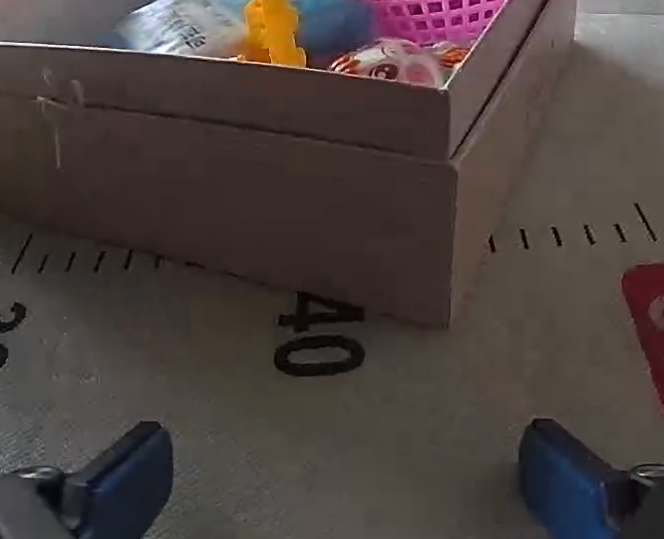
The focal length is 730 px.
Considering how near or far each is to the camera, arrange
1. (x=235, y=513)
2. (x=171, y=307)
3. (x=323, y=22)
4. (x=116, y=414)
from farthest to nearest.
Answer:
(x=323, y=22), (x=171, y=307), (x=116, y=414), (x=235, y=513)

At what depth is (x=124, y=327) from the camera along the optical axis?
0.204 meters

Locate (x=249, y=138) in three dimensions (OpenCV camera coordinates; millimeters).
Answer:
(-20, -32, 178)

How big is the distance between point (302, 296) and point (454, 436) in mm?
62

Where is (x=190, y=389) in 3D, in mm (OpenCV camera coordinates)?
(-36, 30, 185)

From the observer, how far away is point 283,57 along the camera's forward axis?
0.758ft

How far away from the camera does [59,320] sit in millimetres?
207

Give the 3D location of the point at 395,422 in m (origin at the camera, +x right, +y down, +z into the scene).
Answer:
(0.015, 0.036, 0.172)

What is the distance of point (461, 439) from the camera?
0.166m

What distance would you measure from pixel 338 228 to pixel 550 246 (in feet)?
0.227

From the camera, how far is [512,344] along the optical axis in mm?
187

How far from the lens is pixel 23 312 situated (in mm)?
211

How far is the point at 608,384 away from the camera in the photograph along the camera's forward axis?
17.4cm

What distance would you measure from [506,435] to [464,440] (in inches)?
0.40

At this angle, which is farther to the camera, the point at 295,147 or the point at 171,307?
the point at 171,307

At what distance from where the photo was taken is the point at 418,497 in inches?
6.15

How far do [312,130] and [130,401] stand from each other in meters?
0.082

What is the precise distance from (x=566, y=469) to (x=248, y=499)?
7.7 centimetres

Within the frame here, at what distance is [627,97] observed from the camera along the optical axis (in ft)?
0.913

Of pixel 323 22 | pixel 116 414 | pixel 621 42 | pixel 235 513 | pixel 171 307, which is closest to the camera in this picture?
pixel 235 513

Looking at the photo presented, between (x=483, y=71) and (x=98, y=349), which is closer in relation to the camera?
(x=483, y=71)

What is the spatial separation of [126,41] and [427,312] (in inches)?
6.01
